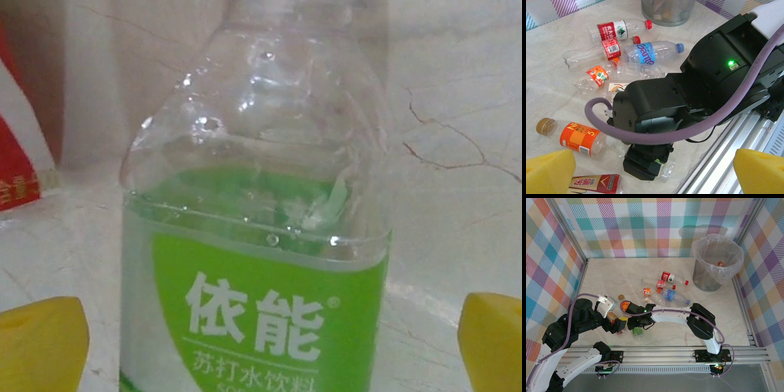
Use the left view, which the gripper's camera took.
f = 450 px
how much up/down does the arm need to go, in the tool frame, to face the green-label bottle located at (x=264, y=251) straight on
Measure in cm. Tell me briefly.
Offset is 2.2 cm up.
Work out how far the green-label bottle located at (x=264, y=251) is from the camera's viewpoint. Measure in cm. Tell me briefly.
It's roughly 7.9 cm from the lens.
